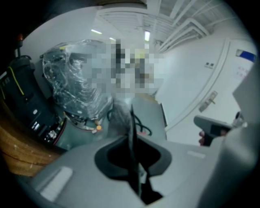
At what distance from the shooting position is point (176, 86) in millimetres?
1344

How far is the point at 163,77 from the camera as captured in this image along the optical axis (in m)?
2.389

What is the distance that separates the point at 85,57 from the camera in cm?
28.3

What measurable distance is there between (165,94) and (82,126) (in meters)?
2.190

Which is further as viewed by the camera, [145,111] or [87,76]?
[145,111]

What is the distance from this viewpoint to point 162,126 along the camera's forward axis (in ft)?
4.081

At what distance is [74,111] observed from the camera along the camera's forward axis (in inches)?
21.74

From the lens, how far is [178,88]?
1.204 meters

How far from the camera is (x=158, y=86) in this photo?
2.583 meters

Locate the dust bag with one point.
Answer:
(117,116)

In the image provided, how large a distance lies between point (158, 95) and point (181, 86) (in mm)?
1239

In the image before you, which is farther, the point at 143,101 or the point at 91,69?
the point at 143,101

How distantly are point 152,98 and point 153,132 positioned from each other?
5.179 feet

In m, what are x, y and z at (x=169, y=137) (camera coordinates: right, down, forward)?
(0.741, 0.622, 0.948)

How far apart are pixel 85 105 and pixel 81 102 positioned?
0.165 feet

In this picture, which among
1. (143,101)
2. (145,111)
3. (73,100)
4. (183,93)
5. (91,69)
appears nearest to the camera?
(91,69)

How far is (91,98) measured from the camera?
51.0 cm

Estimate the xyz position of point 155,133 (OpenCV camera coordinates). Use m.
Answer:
(0.496, 0.560, 1.064)
